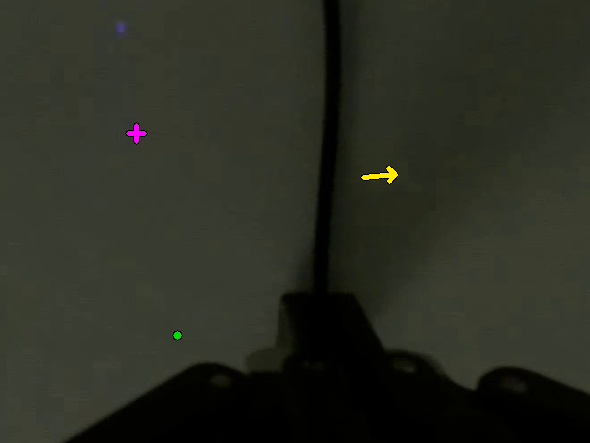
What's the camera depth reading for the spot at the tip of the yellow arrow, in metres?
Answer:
0.172m.
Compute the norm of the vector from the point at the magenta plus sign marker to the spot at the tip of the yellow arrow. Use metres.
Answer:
0.066m.
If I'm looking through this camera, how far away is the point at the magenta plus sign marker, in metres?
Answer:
0.160m.
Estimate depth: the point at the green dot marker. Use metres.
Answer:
0.175m.
